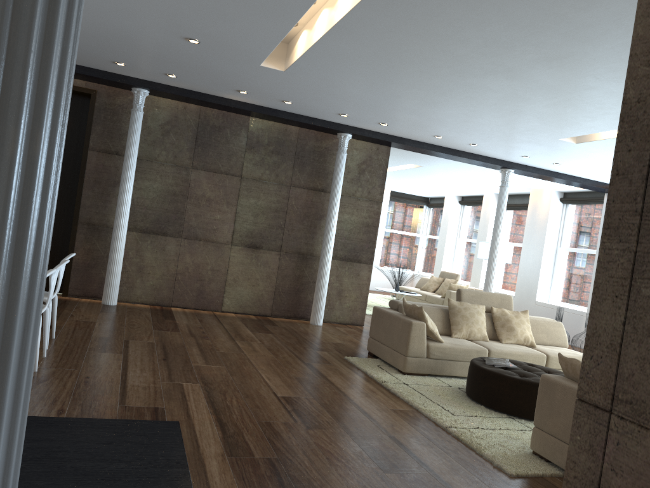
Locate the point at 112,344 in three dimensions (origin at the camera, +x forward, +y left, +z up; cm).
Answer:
(536, 203, -96)

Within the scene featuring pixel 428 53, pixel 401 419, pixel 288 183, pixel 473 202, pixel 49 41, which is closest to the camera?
pixel 49 41

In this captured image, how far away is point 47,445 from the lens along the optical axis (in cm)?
84

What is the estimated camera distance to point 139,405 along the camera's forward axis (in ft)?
12.5

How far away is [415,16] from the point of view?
4094 mm

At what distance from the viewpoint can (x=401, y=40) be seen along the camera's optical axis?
4618 millimetres

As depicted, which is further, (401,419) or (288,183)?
(288,183)

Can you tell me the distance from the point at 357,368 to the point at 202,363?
1.65 metres

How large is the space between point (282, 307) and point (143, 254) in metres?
2.17

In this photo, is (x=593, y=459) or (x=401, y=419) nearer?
(x=593, y=459)

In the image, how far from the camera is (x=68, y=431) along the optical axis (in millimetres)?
899

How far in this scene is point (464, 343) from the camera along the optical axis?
6.21m

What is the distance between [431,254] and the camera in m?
16.7

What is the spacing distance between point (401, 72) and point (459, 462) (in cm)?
356

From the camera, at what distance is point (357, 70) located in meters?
5.58

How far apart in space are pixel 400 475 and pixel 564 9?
3.10 meters

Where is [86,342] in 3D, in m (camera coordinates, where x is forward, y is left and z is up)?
(5.30, 2.25, -0.92)

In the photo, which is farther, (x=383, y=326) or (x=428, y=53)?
(x=383, y=326)

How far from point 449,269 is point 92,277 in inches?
402

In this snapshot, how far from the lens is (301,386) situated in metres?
4.89

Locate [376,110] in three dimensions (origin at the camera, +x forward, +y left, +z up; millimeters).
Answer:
(7102, -653, 1686)

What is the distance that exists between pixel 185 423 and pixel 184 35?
11.8 feet

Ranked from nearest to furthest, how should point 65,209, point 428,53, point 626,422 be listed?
point 626,422 → point 428,53 → point 65,209
